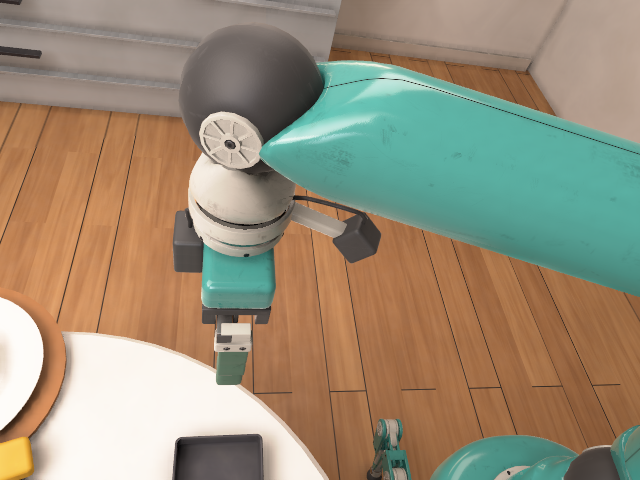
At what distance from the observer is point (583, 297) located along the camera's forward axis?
2.191 metres

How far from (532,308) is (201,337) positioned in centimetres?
136.4

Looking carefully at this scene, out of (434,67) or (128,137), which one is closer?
(128,137)

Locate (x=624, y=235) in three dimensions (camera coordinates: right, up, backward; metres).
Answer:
(0.148, 0.002, -0.240)

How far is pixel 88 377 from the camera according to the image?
34.05 inches

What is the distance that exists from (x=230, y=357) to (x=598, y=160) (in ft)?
0.864

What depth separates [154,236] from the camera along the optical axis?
195.6 centimetres

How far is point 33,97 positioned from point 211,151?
2.445m

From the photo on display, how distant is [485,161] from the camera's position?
23.4cm

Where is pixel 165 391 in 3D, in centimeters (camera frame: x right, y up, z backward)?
(-27.3, -26.8, -87.5)

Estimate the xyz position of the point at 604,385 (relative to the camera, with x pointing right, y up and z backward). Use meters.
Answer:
(1.104, -0.565, -1.922)

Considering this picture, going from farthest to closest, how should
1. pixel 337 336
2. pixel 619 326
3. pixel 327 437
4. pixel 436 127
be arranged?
1. pixel 619 326
2. pixel 337 336
3. pixel 327 437
4. pixel 436 127

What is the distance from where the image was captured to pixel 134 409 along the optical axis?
0.846 meters

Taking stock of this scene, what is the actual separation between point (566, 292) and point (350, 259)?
7.036ft

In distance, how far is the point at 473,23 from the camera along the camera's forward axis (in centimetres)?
311.2

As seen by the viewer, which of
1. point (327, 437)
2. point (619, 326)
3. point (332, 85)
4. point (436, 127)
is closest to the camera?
point (436, 127)

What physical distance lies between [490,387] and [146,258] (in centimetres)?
137.2

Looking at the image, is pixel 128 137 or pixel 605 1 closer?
pixel 128 137

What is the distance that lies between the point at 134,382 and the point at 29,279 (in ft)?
3.653

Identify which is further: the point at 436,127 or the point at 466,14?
the point at 466,14

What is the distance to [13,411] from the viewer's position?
775 millimetres

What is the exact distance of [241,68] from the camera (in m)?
0.232

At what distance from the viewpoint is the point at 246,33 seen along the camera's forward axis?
241 millimetres
